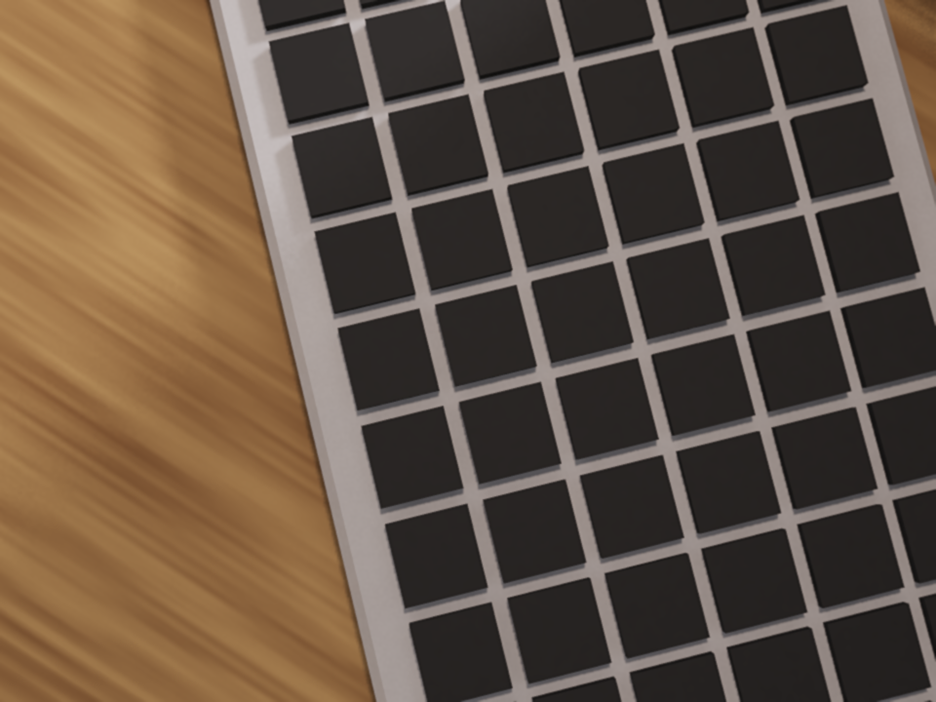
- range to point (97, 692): 248 mm
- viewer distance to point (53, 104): 257 mm
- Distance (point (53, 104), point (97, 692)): 119 mm
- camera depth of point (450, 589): 234 mm
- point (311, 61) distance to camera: 242 mm
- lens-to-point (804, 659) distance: 235 mm
